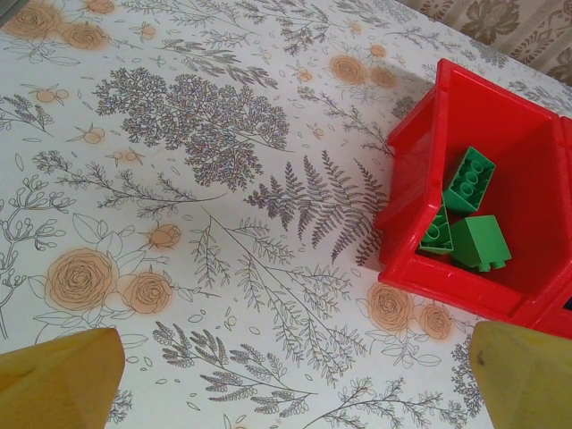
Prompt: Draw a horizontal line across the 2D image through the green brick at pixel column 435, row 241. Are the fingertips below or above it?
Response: Below.

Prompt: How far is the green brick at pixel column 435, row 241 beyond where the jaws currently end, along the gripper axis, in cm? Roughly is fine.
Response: 18 cm.

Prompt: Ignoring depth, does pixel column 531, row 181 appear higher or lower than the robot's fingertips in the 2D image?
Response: Higher.

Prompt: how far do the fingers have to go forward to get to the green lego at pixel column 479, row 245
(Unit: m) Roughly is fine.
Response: 0.17 m.

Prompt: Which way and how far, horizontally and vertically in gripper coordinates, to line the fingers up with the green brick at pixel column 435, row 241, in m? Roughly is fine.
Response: 0.12 m to the right and 0.07 m down.

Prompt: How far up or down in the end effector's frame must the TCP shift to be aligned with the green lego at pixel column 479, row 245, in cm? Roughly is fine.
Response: 7 cm down.

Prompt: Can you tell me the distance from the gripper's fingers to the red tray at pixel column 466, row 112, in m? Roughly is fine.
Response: 0.29 m.

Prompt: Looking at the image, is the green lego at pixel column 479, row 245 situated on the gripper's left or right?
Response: Right.

